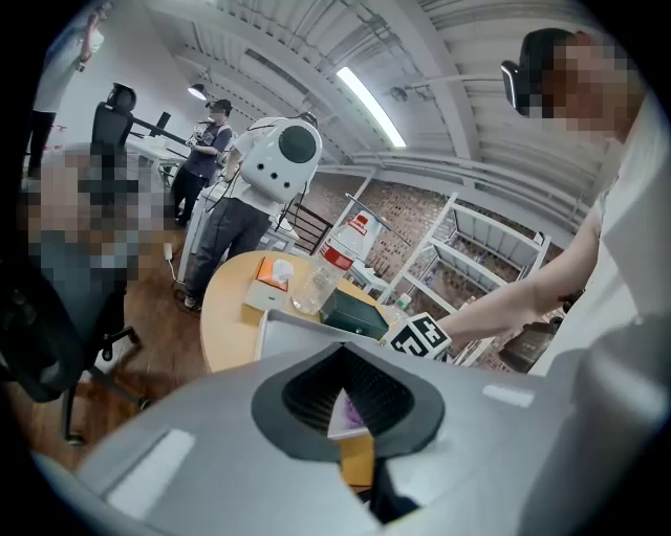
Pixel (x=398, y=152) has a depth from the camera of 2.30 meters.
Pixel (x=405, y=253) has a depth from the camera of 2.21 meters.
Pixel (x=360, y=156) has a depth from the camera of 3.25 meters.
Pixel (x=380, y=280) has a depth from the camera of 1.90 meters.
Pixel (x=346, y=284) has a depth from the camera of 0.97 meters.
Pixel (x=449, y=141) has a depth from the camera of 1.57 meters.
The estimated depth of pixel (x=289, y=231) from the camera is 1.29 meters.
